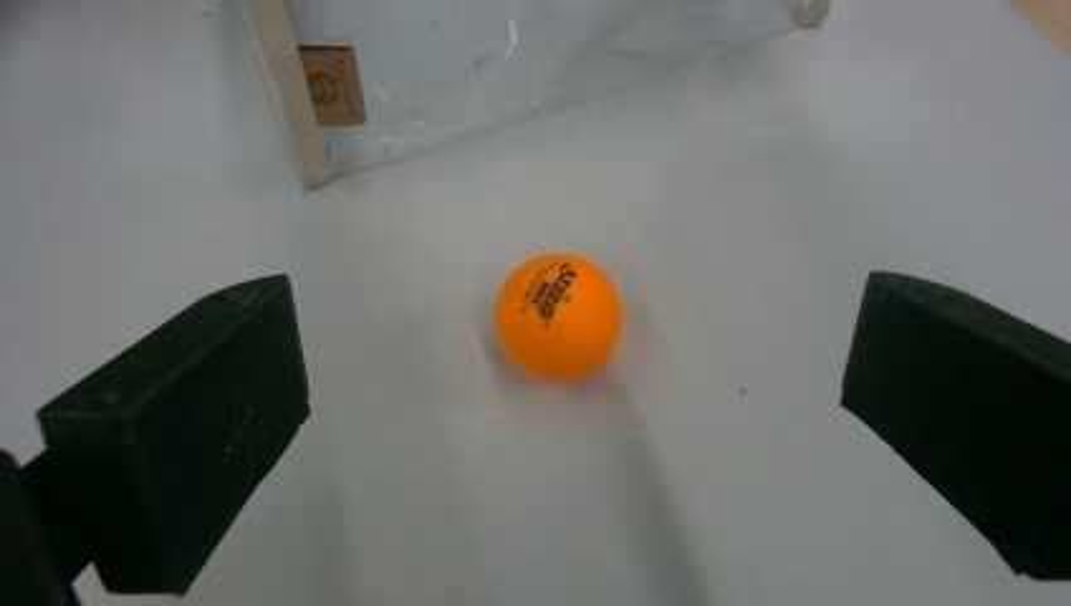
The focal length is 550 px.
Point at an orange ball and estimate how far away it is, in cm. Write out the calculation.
Location: (559, 301)
Opposite edges: (558, 253), (558, 380)
Apparent size = 380 - 253 = 127 px
True size ≈ 3.8 cm
Depth = focal length · true size / apparent size = 550 · 3.8 / 127 = 16.5 cm
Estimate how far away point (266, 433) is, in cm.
7.6
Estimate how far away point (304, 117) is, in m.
0.193
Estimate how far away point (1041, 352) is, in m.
0.063
